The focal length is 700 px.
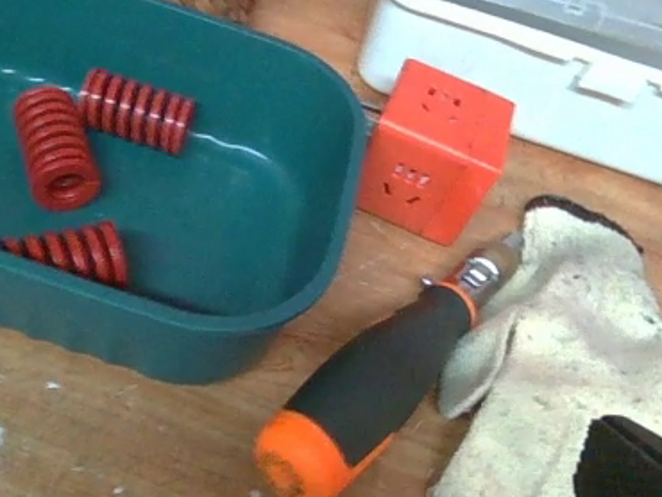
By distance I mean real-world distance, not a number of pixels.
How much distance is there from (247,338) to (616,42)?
266mm

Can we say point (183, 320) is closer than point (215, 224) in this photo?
Yes

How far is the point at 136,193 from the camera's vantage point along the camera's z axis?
0.317 m

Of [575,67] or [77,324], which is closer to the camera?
[77,324]

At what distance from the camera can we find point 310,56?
1.038ft

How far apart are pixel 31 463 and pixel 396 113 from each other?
0.210m

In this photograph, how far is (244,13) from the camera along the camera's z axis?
40.1 cm

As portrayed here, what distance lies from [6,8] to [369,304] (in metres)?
0.225

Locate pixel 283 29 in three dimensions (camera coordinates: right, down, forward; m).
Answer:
(-0.031, -0.141, 0.440)

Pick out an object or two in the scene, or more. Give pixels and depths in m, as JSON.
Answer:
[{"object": "white lidded box", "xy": [611, 22], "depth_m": 0.369}, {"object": "orange-and-black screwdriver", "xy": [387, 376], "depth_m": 0.260}, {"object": "cloth glove", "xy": [566, 376], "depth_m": 0.287}, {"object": "orange cube", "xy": [433, 151], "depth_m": 0.318}]

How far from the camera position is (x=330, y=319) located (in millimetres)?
314

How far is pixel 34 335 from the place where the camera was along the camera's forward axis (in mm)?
252

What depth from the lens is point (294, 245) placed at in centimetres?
32.1

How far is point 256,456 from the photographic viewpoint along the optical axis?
26.3 cm

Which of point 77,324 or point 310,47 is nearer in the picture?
point 77,324

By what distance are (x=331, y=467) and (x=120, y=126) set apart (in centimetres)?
18.7

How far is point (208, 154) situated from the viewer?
0.345 metres

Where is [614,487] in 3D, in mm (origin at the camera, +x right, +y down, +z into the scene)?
(35, 29, 92)
